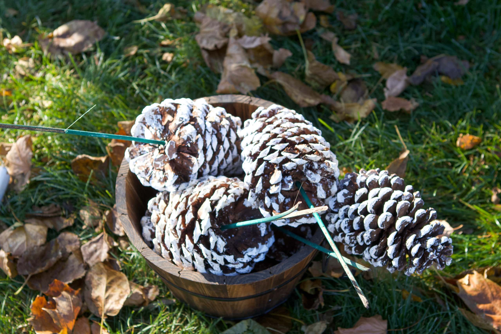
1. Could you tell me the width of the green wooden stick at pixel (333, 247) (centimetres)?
About 0.4 cm, judging by the image.
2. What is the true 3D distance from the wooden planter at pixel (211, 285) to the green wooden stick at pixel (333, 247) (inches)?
I get 5.7 in.
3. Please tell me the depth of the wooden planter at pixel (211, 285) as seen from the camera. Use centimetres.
Looks like 59.7 cm.
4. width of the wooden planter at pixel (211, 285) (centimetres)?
The wooden planter at pixel (211, 285): about 22.9 cm.
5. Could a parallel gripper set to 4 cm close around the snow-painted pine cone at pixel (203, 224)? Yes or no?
no
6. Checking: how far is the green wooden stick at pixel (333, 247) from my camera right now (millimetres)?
Close to 525 mm.
